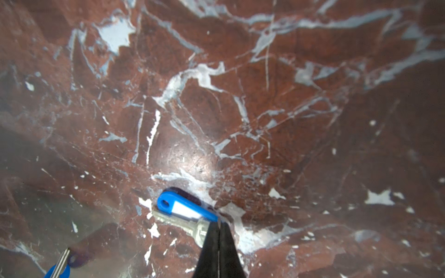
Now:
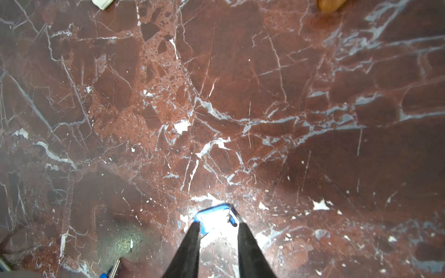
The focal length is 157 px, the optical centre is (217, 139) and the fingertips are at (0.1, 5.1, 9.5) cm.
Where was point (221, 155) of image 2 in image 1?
[205, 102]
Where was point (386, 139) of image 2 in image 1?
out of view
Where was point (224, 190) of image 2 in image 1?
[211, 166]
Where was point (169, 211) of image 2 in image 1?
[120, 192]
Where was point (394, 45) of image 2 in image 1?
out of view
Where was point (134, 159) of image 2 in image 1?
[38, 106]
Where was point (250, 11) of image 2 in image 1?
out of view
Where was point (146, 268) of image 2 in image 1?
[103, 255]
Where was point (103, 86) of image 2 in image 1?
out of view
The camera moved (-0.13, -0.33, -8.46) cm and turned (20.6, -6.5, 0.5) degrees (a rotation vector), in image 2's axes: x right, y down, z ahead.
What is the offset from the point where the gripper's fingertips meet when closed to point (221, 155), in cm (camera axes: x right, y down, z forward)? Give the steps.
Match in image 1: (205, 102)
Lens distortion: small
Without the rotation = (205, 102) rotated by (-20.6, 6.5, -0.5) degrees = (223, 159)
Disparity in y = 159 − 155 = 4 px, too small to triangulate
Depth ≈ 16.9 cm
Right of the camera ≈ 0.5 cm
Down from the camera ≈ 1.5 cm
Offset = (right, down, depth) − fingertips = (0.5, 1.5, 16.9) − (0.1, 5.1, 9.5) = (0.4, -3.6, 7.4) cm
If I closed now, would that point be between the fingertips? no
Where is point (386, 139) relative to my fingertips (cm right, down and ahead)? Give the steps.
Match in image 1: out of view, so can't triangulate
Depth ≈ 12.7 cm
Right of the camera = (x − centre x) × depth / focal length = (386 − 217) × 12.7 / 157 = 13.7 cm
Down from the camera = (y − centre y) × depth / focal length = (139 − 139) × 12.7 / 157 = 0.0 cm
Offset = (right, down, depth) − fingertips = (13.7, 0.0, 12.7) − (0.1, 5.1, 9.5) = (13.6, -5.1, 3.2) cm
If I closed now, would that point be between the fingertips? no
